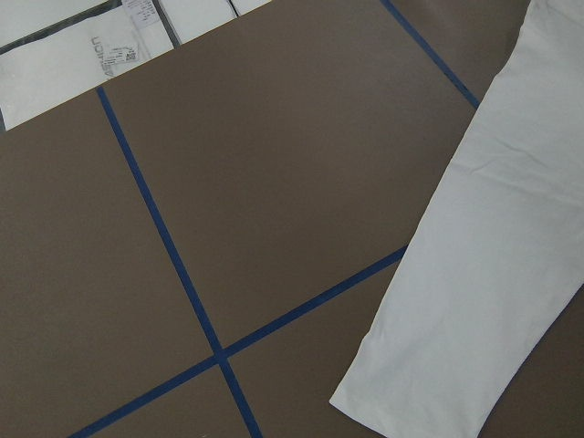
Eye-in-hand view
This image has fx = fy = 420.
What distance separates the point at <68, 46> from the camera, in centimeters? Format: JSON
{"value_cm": 74.6}
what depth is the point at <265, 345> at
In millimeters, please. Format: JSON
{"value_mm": 438}
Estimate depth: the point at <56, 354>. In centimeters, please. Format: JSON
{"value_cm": 45.3}
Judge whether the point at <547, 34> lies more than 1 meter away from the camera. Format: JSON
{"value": false}
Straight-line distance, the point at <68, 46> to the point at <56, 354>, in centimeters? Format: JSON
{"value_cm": 55.5}
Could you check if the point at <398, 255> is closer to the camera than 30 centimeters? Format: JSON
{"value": false}
